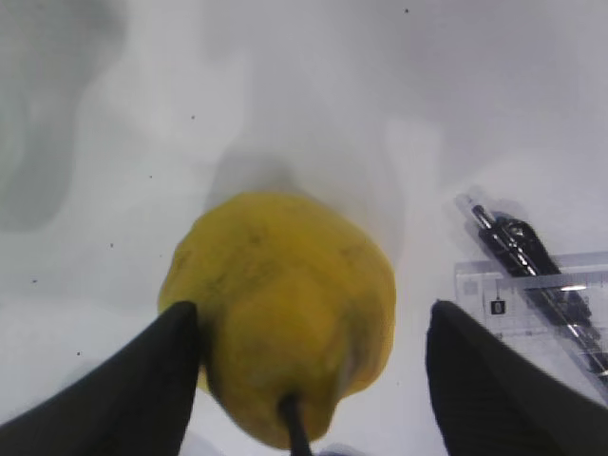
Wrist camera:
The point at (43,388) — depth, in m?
0.191
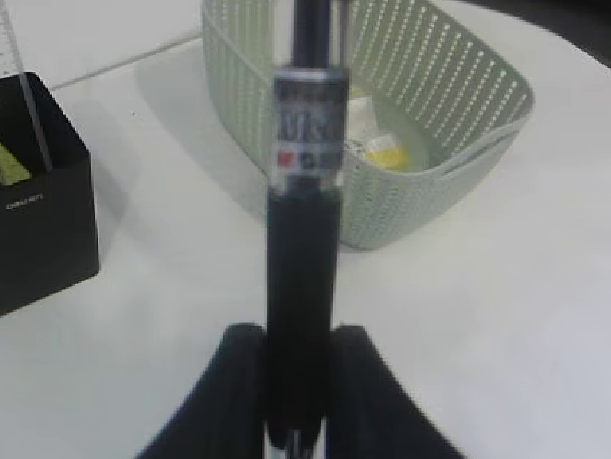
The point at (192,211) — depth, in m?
0.467
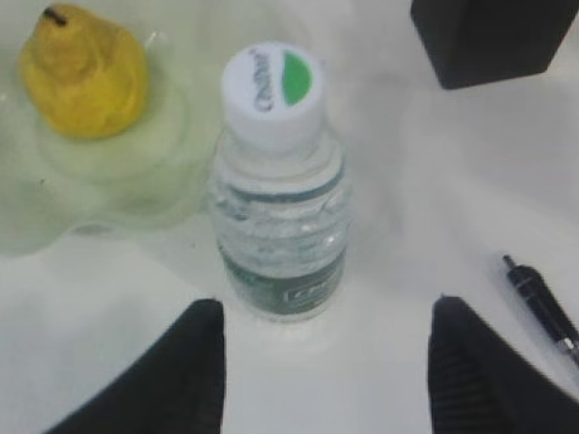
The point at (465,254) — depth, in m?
0.345
